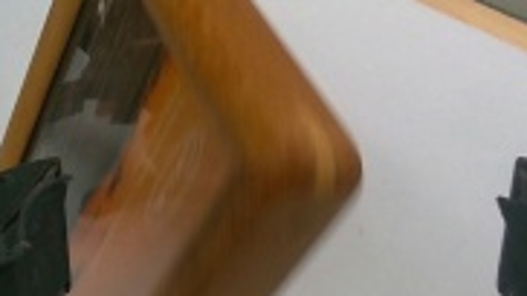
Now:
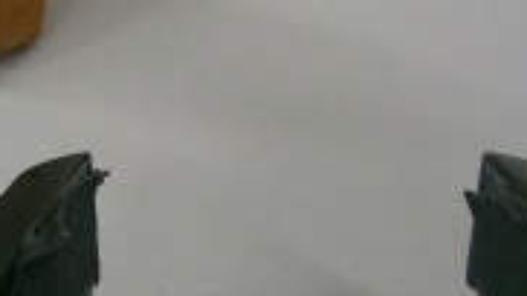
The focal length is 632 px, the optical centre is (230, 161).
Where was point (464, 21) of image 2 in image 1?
out of view
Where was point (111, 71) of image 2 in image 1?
out of view
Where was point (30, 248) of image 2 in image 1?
on the gripper
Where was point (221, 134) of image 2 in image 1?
out of view
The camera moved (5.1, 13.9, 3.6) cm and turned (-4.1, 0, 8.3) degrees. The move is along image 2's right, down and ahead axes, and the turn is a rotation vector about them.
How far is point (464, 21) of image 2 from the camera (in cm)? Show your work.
Match in image 1: out of view, so can't triangulate
Depth by eye: about 18.0 cm
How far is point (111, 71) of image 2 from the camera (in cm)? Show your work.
Match in image 1: out of view, so can't triangulate
Depth by eye: about 17.5 cm
